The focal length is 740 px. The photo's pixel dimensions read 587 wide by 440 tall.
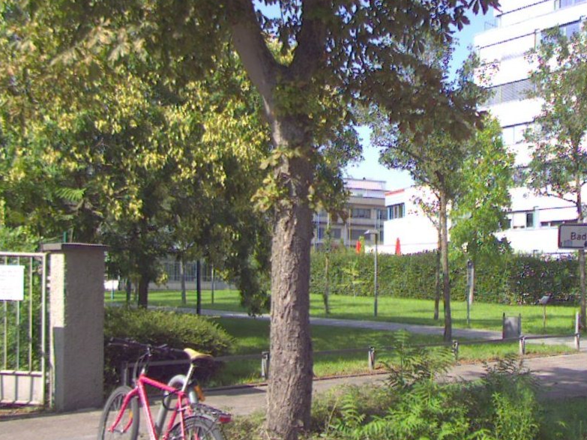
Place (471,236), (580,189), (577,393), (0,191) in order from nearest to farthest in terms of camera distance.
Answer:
(577,393) → (0,191) → (471,236) → (580,189)

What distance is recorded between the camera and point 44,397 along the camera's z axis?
9.06 metres

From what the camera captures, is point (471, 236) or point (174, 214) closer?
point (174, 214)

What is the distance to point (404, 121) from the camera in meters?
6.69

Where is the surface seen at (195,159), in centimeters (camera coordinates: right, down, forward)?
(-154, -91, 1186)

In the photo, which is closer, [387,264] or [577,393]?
[577,393]

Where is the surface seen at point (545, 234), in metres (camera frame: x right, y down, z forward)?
(17.78, 1.03, 52.47)

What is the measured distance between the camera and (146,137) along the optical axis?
1163cm

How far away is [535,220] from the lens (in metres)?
53.2

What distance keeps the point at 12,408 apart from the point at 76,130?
4278 millimetres

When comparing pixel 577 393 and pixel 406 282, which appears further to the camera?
pixel 406 282

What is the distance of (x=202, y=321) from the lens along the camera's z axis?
10.8 meters

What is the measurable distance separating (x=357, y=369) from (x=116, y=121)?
540 cm

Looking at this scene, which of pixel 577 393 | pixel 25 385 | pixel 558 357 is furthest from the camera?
pixel 558 357

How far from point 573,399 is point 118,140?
746 cm

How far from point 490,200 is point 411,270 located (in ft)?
44.9

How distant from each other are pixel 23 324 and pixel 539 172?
17.0 metres

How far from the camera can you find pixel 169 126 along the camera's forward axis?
491 inches

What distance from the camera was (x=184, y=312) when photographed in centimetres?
1075

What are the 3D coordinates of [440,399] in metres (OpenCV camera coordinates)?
(1.35, 1.58, 6.69)

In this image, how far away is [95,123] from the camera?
1069 cm

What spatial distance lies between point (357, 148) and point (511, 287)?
28.4 meters

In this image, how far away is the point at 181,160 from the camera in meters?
11.8
